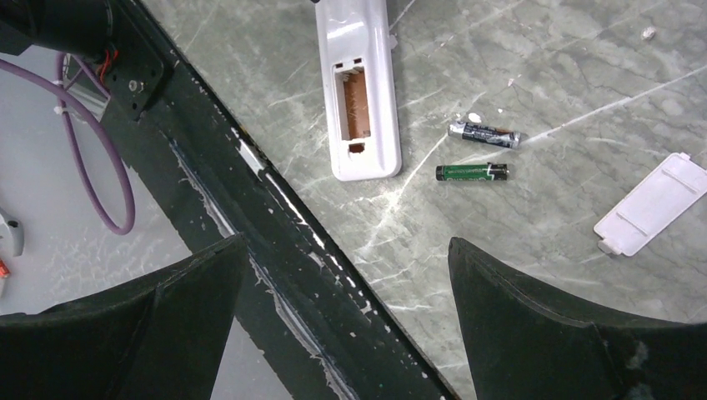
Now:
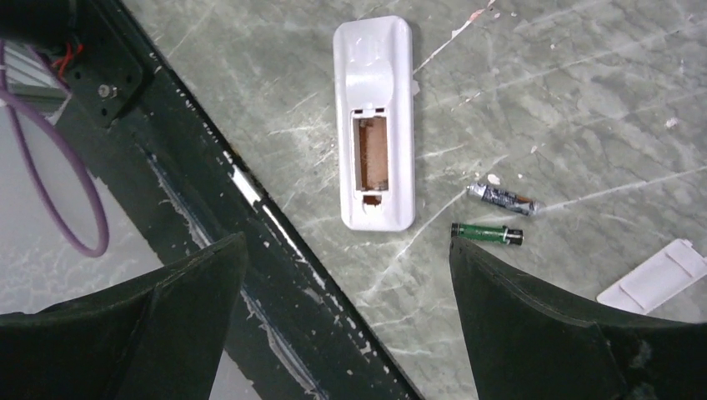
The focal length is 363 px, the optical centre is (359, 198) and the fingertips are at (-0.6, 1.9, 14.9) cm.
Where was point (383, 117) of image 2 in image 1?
[361, 67]
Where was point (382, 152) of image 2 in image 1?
[365, 104]
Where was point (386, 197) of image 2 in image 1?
[369, 143]
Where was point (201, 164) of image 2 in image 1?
[213, 143]
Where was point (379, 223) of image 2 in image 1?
[365, 170]
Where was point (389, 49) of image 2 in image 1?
[362, 2]
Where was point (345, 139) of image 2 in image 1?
[330, 95]
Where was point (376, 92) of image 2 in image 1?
[354, 45]
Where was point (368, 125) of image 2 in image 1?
[352, 80]
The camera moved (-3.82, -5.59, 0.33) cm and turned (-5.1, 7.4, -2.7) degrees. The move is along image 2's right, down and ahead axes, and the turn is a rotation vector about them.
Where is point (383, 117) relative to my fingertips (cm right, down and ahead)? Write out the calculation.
Same point in image 1: (361, 67)
Lens distortion: small
With the camera's turn undone = (361, 67) rotated by (5.1, -7.4, 2.7) degrees = (320, 27)
Parallax in y = 27 − 117 = -90 px
Pixels from centre = 27 − 198 = -171 px
Depth = (focal length × move down − pixels from centre × move ahead) ÷ parallax = (363 × (-5.59) − (-171) × 0.33) ÷ (-90) = (-2029.17 − (-56.43)) ÷ (-90) = -1972.74 ÷ (-90) = 21.9 cm
Right of the camera = (x − centre x) × depth ÷ focal length = (383 − 359) × 21.9 ÷ 363 = 1.4 cm
Down from the camera = (y − centre y) × depth ÷ focal length = (117 − 198) × 21.9 ÷ 363 = -4.9 cm
From the fingertips = (right, down, depth) − fingertips = (1.4, -4.9, 21.9) − (-0.6, 1.9, 14.9) = (2.0, -6.8, 7.0) cm
Between the fingers? no
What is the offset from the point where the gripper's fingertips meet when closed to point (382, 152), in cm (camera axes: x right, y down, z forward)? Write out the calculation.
Same point in image 1: (365, 104)
Lens distortion: small
With the camera's turn undone = (365, 104) rotated by (5.1, -7.4, 2.7) degrees = (323, 67)
Parallax in y = 67 − 152 = -85 px
Pixels from centre = 67 − 198 = -131 px
Depth = (focal length × move down − pixels from centre × move ahead) ÷ parallax = (363 × (-5.59) − (-131) × 0.33) ÷ (-85) = (-2029.17 − (-43.23)) ÷ (-85) = -1985.94 ÷ (-85) = 23.4 cm
Right of the camera = (x − centre x) × depth ÷ focal length = (382 − 359) × 23.4 ÷ 363 = 1.5 cm
Down from the camera = (y − centre y) × depth ÷ focal length = (152 − 198) × 23.4 ÷ 363 = -3.0 cm
From the fingertips = (right, down, depth) − fingertips = (1.5, -3.0, 23.4) − (-0.6, 1.9, 14.9) = (2.1, -4.9, 8.5) cm
Between the fingers? no
